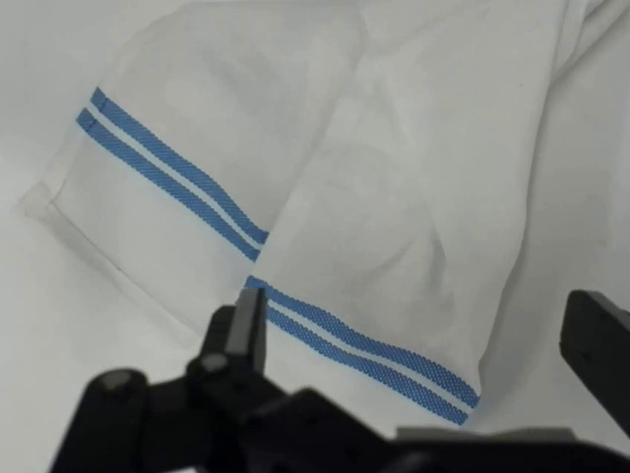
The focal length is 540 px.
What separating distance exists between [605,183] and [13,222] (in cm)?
34.1

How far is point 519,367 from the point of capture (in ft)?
0.959

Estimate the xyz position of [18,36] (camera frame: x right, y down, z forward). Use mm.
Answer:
(-181, -121, 333)

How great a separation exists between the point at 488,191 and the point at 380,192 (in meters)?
0.047

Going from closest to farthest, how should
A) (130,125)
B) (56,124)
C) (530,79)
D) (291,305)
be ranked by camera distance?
(530,79), (291,305), (130,125), (56,124)

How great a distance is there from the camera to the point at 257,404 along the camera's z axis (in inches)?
3.99

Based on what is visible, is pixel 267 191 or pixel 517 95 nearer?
pixel 517 95

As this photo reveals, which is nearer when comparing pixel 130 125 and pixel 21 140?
pixel 130 125

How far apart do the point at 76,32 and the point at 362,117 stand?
192mm

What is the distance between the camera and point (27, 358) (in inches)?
12.99

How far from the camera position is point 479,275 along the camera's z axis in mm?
241

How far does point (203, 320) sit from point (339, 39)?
0.165 m

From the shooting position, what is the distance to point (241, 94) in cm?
28.0

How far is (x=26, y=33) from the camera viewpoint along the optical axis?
333 millimetres

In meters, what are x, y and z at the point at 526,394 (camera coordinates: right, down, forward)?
(0.113, 0.085, 0.292)

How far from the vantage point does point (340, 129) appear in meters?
0.261

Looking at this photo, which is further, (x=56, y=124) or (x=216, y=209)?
(x=56, y=124)

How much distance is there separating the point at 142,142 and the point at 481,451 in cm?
25.1

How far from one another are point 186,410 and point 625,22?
29.7 centimetres

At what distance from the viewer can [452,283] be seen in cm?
24.6

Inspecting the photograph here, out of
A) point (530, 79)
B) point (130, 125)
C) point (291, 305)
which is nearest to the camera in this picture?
point (530, 79)

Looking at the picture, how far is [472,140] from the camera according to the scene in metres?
0.238

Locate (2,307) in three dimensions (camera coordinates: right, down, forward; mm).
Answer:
(-192, 44, 332)
